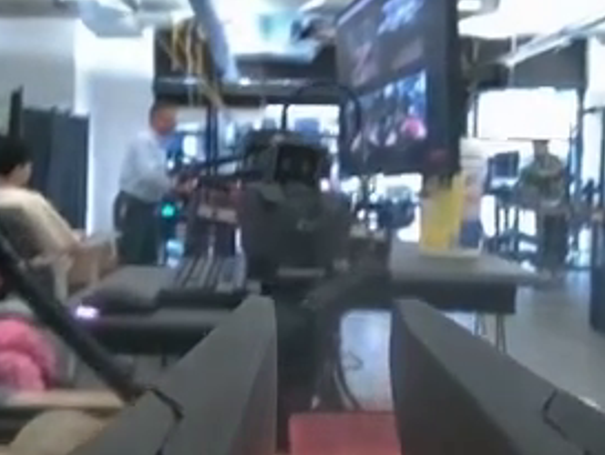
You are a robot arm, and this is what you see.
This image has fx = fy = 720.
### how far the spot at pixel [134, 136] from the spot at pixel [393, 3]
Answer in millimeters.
Close to 3672 mm.

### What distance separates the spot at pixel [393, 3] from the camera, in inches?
Close to 50.2 in.

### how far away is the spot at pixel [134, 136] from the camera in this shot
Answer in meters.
4.709 m from the camera.

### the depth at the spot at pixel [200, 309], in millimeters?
The spot at pixel [200, 309] sits about 1123 mm away.

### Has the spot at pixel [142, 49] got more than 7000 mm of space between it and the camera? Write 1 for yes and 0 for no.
0

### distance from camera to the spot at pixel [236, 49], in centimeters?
About 482.3 cm.

